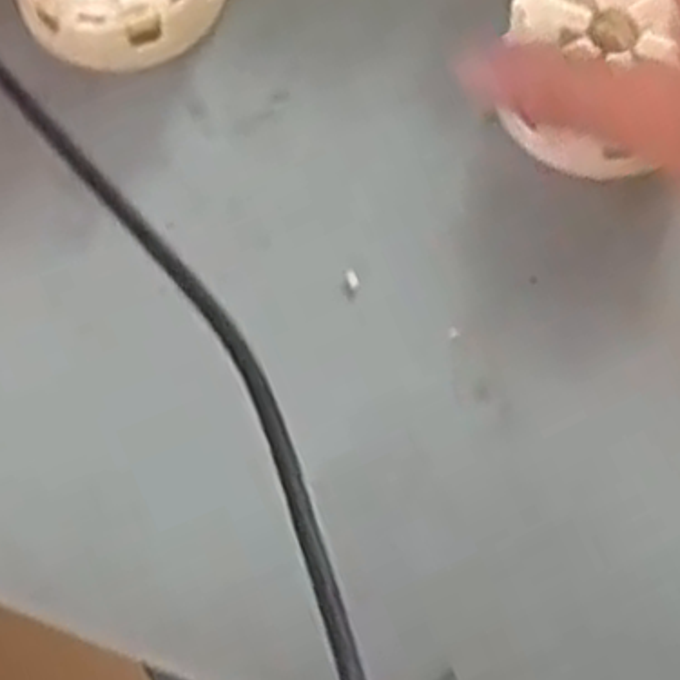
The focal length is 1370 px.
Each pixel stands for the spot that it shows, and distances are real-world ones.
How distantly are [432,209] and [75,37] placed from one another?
0.126 meters

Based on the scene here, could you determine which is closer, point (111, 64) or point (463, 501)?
point (463, 501)

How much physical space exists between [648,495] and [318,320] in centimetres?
10.9

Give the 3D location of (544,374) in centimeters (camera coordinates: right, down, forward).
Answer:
(6.0, 1.0, 40.1)

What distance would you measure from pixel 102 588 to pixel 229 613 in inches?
1.42

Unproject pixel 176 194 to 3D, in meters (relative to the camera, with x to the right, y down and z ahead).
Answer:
(-0.050, -0.045, 0.427)

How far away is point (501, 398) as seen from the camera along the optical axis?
401 mm

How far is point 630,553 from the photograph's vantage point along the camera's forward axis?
1.275ft

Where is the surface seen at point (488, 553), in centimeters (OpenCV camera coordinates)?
(4.3, 6.1, 39.1)

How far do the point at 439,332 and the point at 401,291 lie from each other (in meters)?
0.017

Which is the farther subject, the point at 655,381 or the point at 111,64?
the point at 111,64

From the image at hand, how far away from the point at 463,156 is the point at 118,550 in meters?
0.156

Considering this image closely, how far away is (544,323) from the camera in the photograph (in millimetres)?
404

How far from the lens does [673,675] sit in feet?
1.246

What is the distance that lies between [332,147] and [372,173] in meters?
0.016

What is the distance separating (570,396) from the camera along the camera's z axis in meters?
0.399

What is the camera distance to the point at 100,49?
1.434 feet

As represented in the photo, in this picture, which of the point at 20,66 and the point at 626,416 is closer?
the point at 626,416

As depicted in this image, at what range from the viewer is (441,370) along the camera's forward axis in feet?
1.324

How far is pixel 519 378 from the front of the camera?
402mm

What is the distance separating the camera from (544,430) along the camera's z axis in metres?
0.398
